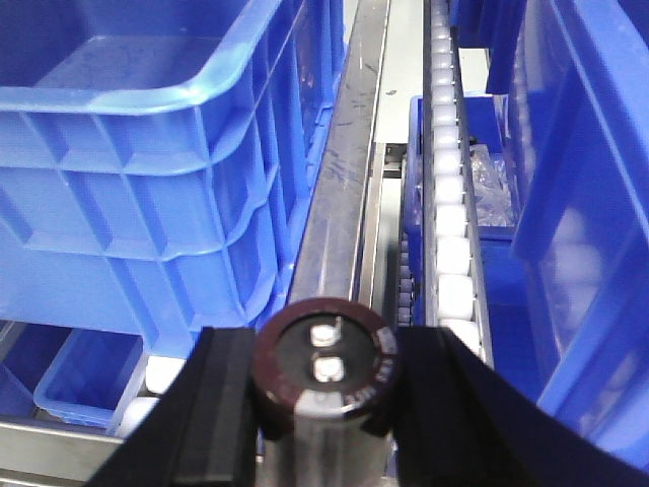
range the steel rail near column 345, row 183 to the white roller track near column 447, row 203 (inches): 3.3
range to the dark cylinder near column 325, row 360 (inches): 3.7
camera-nearest of the steel rail near column 345, row 183 and the tall bin near column 153, row 183: tall bin
depth of the white roller track near column 447, row 203 (inches): 15.4
camera range to point column 338, row 356 (inches): 3.8
range to point column 616, row 26 (inches): 7.4
point column 270, row 179 z-depth (inches): 10.1
